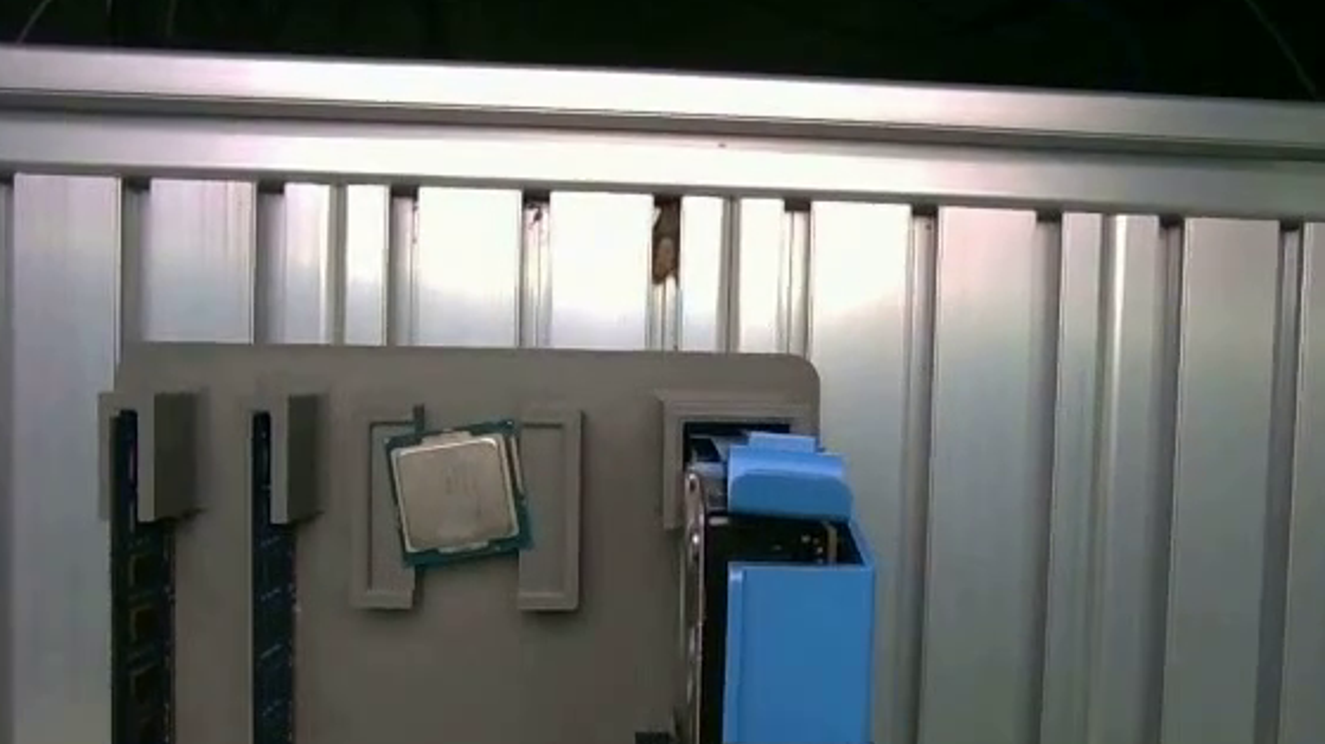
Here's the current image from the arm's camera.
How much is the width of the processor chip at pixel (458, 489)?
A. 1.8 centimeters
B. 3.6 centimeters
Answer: B
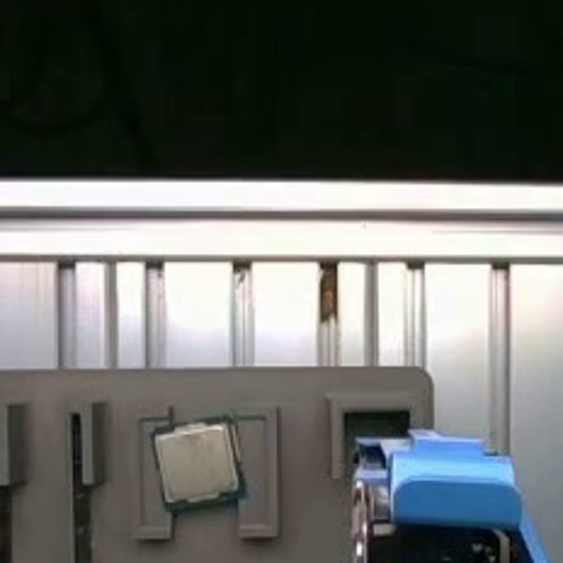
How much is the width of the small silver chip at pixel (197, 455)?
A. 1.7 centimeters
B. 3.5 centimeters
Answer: B
